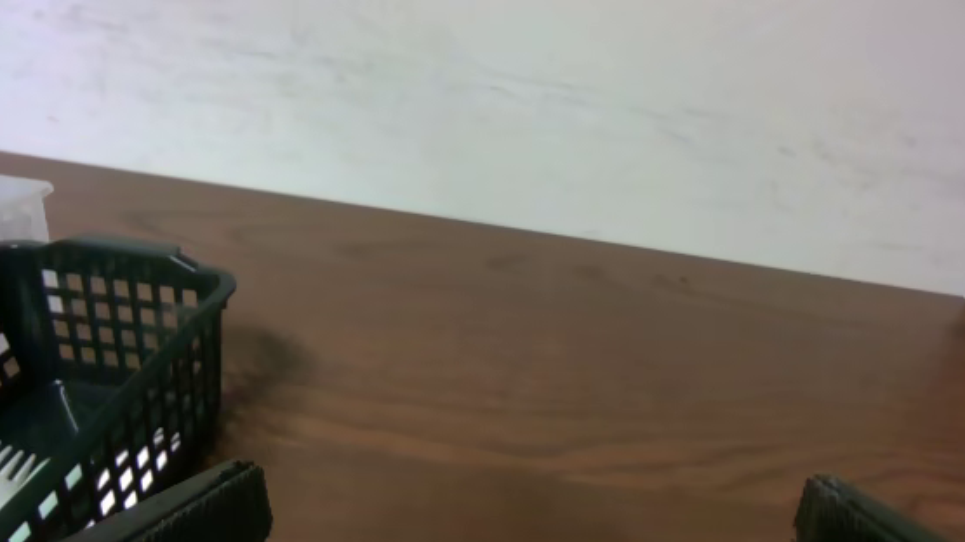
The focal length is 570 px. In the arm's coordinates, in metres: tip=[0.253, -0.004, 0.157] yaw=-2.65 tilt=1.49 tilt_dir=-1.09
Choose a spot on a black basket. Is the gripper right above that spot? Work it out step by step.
Black basket: at (96, 372)
Where the gripper would land: below the picture
Error right in the picture ≈ -0.235 m
Error up in the picture ≈ 0.193 m
Picture right, in the arm's axes = (cos(yaw), sin(yaw)) = (cos(-2.65), sin(-2.65)) = (-0.882, -0.472)
Picture up, in the arm's axes = (-sin(yaw), cos(yaw)) = (0.472, -0.882)
Move = error right × picture right + error up × picture up = -0.235 × (-0.882, -0.472) + 0.193 × (0.472, -0.882) = (0.298, -0.059) m
Target = tip + move = (0.253, -0.004) + (0.298, -0.059) = (0.551, -0.063) m
Length of the move = √(0.298² + (-0.059)²) = 0.304 m
Lined up (within 0.02 m)? 0.304 ≥ 0.02, so no
